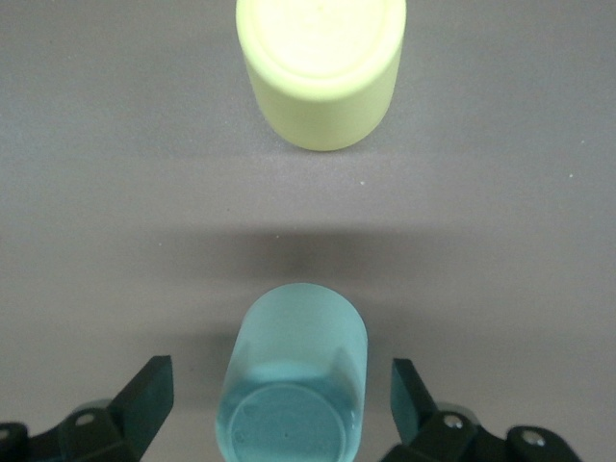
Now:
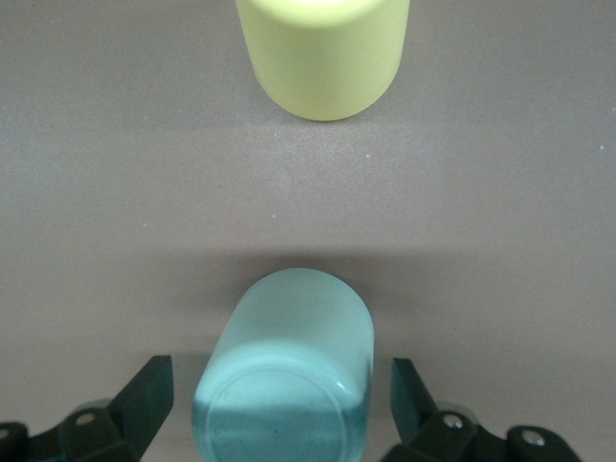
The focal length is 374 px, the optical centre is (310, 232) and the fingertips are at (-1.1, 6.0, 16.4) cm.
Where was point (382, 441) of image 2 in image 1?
[381, 433]
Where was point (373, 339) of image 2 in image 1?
[367, 345]
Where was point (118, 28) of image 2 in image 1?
[132, 63]
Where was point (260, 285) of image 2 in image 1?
[266, 299]
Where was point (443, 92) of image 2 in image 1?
[430, 126]
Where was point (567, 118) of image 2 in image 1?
[540, 149]
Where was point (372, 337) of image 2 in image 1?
[366, 344]
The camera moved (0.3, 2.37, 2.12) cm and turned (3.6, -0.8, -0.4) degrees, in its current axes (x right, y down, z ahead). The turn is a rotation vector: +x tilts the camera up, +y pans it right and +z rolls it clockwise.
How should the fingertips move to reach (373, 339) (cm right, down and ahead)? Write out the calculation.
In image 1: (367, 345)
Lens distortion: small
Without the rotation = (367, 345) rotated by (-3.6, 0.8, 0.4) degrees = (373, 372)
Parallax in y = 372 − 339 = 33 px
Pixels from centre = 372 − 232 = 140 px
Depth = (focal length × move down − pixels from centre × move ahead) / parallax = (374 × 2.37 − 140 × 2.12) / 33 = (886.38 − 296.8) / 33 = 589.58 / 33 = 17.9 cm
Right of the camera = (x − centre x) × depth / focal length = (373 − 310) × 17.9 / 374 = 3.0 cm
Down from the camera = (y − centre y) × depth / focal length = (339 − 232) × 17.9 / 374 = 5.1 cm
From the fingertips = (right, down, depth) − fingertips = (3.0, 5.1, 17.9) − (-1.1, 6.0, 16.4) = (4.1, -0.9, 1.5) cm
Would closing now pinch that exact spot? maybe
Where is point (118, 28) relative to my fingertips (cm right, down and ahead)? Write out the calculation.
In image 1: (132, 63)
Lens distortion: small
Without the rotation = (132, 63) rotated by (-3.6, 0.8, 0.4) degrees = (144, 90)
Parallax in y = 90 − 28 = 62 px
Pixels from centre = 90 − 232 = -142 px
Depth = (focal length × move down − pixels from centre × move ahead) / parallax = (374 × 2.37 − (-142) × 2.12) / 62 = (886.38 − (-301.04)) / 62 = 1187.42 / 62 = 19.2 cm
Right of the camera ≈ -10.0 cm
Down from the camera ≈ -10.6 cm
From the fingertips = (right, down, depth) − fingertips = (-10.0, -10.6, 19.2) − (-1.1, 6.0, 16.4) = (-8.9, -16.6, 2.8) cm
Would closing now pinch that exact spot? no
